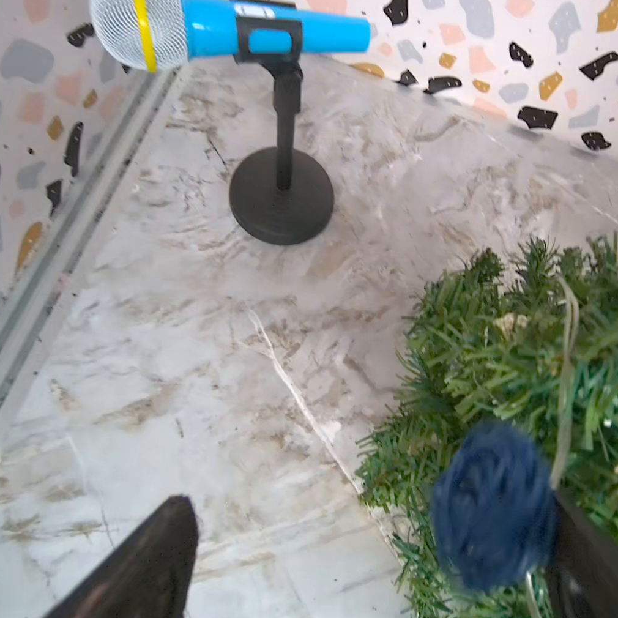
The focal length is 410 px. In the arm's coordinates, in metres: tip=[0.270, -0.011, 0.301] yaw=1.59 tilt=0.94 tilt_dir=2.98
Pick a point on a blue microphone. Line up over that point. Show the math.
Blue microphone: at (161, 26)
Going straight down, the gripper lands at: (288, 498)
Gap right in the image ≈ -0.108 m
Gap up in the image ≈ 0.240 m
Image right, in the arm's axes = (cos(yaw), sin(yaw)) = (cos(1.59), sin(1.59)) = (-0.019, 1.000)
Image up, in the arm's axes = (-sin(yaw), cos(yaw)) = (-1.000, -0.019)
Move = gap right × image right + gap up × image up = -0.108 × (-0.019, 1.000) + 0.240 × (-1.000, -0.019) = (-0.238, -0.113) m
Goal = tip + move = (0.270, -0.011) + (-0.238, -0.113) = (0.032, -0.124) m
Distance to move = √((-0.238)² + (-0.113)²) = 0.263 m
Lined up before the move (within 0.02 m)? 0.263 ≥ 0.02, so no
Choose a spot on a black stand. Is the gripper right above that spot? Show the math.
Black stand: at (279, 188)
Going straight down, the gripper lands at: (288, 498)
Gap right in the image ≈ -0.035 m
Gap up in the image ≈ 0.281 m
Image right, in the arm's axes = (cos(yaw), sin(yaw)) = (cos(1.59), sin(1.59)) = (-0.019, 1.000)
Image up, in the arm's axes = (-sin(yaw), cos(yaw)) = (-1.000, -0.019)
Move = gap right × image right + gap up × image up = -0.035 × (-0.019, 1.000) + 0.281 × (-1.000, -0.019) = (-0.280, -0.040) m
Goal = tip + move = (0.270, -0.011) + (-0.280, -0.040) = (-0.010, -0.051) m
Distance to move = √((-0.280)² + (-0.040)²) = 0.283 m
Lined up (within 0.02 m)? 0.283 ≥ 0.02, so no
